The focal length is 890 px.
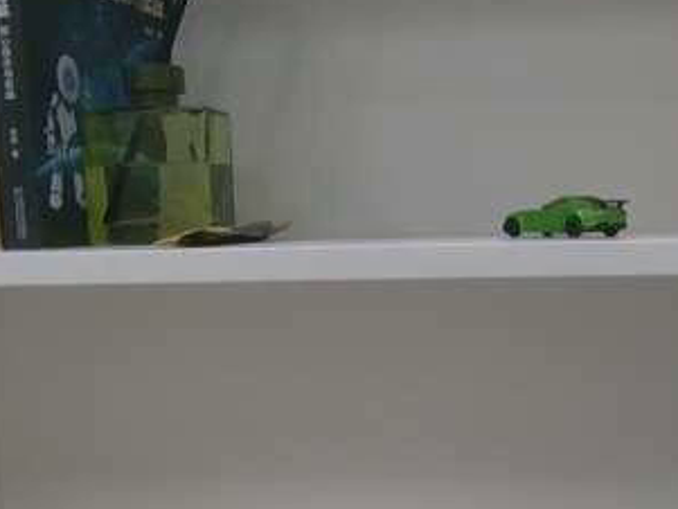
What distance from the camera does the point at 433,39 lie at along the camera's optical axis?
70.2 centimetres

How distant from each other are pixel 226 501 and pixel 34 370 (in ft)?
0.649

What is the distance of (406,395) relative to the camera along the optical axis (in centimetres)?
71.8

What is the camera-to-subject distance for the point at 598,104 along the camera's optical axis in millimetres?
681

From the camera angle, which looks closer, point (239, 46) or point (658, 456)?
point (658, 456)

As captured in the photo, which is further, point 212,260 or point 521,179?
point 521,179

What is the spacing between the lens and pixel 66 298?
76.6 centimetres

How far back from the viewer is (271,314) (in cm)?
73.5

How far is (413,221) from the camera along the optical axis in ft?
2.332

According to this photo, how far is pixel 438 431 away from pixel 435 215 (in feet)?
0.575

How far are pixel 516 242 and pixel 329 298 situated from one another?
280 mm

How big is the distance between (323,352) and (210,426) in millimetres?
118

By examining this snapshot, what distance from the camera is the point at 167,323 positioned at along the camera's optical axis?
75.2 cm

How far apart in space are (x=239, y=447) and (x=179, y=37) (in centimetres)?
33.4

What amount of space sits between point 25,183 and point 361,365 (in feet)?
0.959

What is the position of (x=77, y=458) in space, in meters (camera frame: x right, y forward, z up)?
(-0.225, 0.773, -0.178)

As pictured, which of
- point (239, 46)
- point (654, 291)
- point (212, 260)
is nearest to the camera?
point (212, 260)

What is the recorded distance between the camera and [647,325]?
2.230 feet

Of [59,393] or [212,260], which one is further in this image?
[59,393]

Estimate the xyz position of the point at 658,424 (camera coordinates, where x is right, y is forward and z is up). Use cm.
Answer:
(25.7, 68.0, -13.5)

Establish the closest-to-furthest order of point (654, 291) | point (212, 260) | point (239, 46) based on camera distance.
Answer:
point (212, 260)
point (654, 291)
point (239, 46)

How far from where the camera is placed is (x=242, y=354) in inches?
29.19

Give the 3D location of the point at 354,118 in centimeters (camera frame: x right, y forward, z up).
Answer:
(1.4, 71.6, 10.5)
